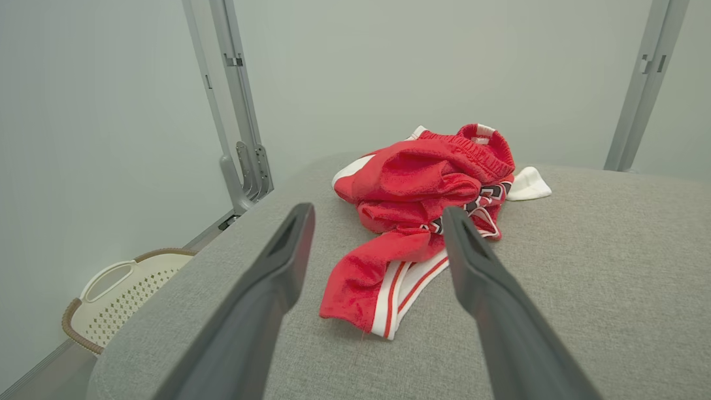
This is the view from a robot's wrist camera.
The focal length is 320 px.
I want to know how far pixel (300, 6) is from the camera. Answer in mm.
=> I'd estimate 752 mm.
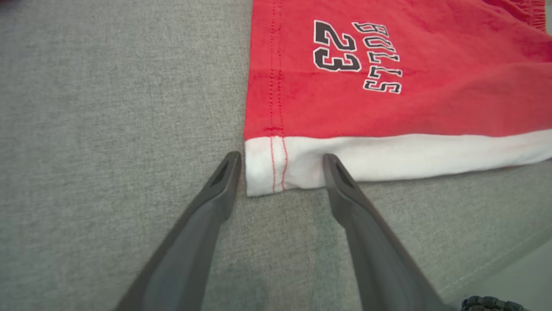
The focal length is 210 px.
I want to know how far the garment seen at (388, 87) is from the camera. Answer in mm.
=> I'd estimate 129 mm.
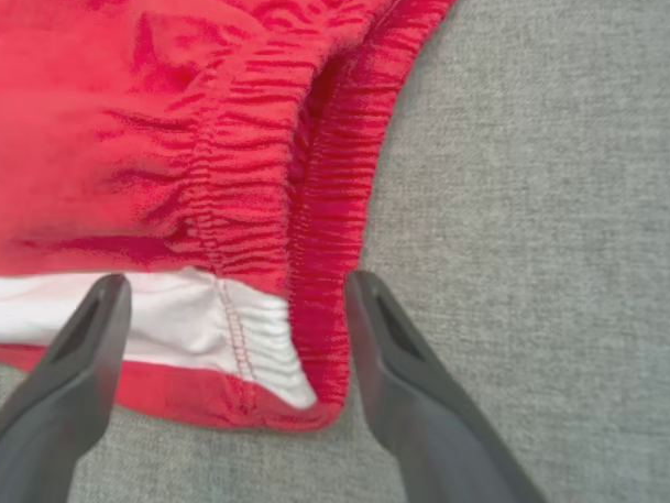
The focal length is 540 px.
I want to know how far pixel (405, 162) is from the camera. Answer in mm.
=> I'd estimate 136 mm.
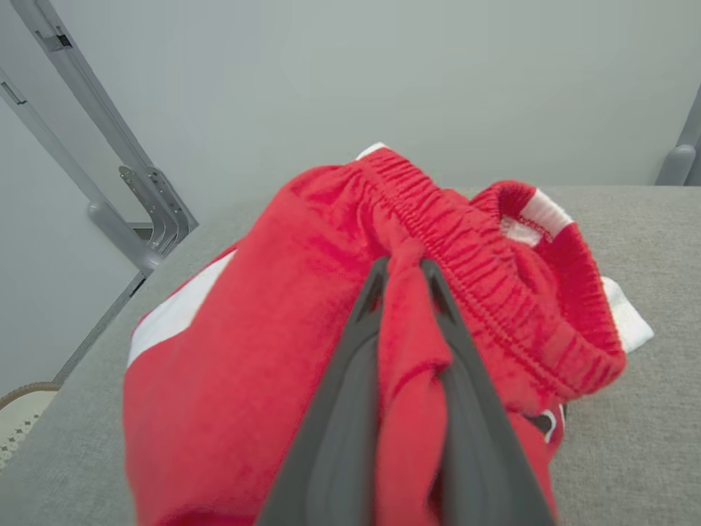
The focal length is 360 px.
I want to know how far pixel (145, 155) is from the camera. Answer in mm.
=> I'd estimate 714 mm.
